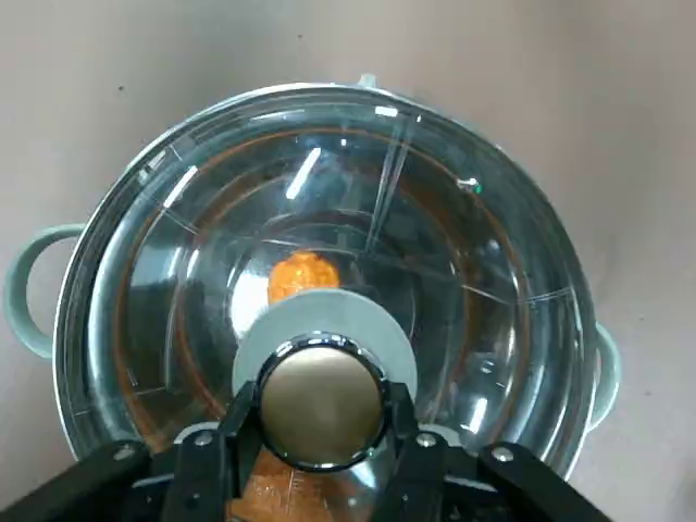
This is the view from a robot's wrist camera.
**Where along the depth axis is the spot at pixel (x=467, y=273), counting from the camera?
[A] 61 millimetres
[B] 118 millimetres
[C] 231 millimetres**
[C] 231 millimetres

**Where along the depth axis is the spot at pixel (x=77, y=502), counting from the camera?
[A] 122 millimetres
[B] 87 millimetres**
[B] 87 millimetres

**Where along the depth axis is the spot at pixel (x=76, y=299), counting from the camera?
[A] 309 millimetres
[B] 191 millimetres**
[B] 191 millimetres

**Where along the depth axis is the spot at pixel (x=421, y=506), counting from the camera?
[A] 54 millimetres
[B] 77 millimetres**
[B] 77 millimetres

